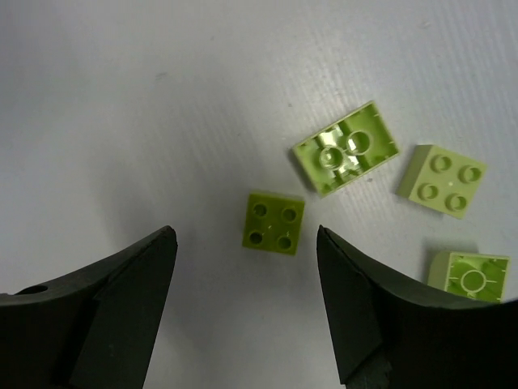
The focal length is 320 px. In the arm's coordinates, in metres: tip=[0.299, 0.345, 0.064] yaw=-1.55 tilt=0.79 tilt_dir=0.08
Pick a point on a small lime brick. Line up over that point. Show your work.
Small lime brick: pixel (273, 215)
Spot straight below the gripper: (250, 224)
Gap right in the image ≈ 0.012 m
Gap up in the image ≈ 0.005 m
Image right, in the arm's axes = (cos(yaw), sin(yaw)) = (cos(-1.55), sin(-1.55)) = (0.021, -1.000)
Image up, in the arm's axes = (-sin(yaw), cos(yaw)) = (1.000, 0.021)
Move = gap right * image right + gap up * image up = 0.012 * (0.021, -1.000) + 0.005 * (1.000, 0.021) = (0.005, -0.012) m
Target = tip + move = (0.299, 0.345) + (0.005, -0.012) = (0.304, 0.333) m
Length of the move = sqrt(0.005^2 + (-0.012)^2) = 0.013 m
Lined up before the move (within 0.02 m)? 0.013 < 0.02, so yes
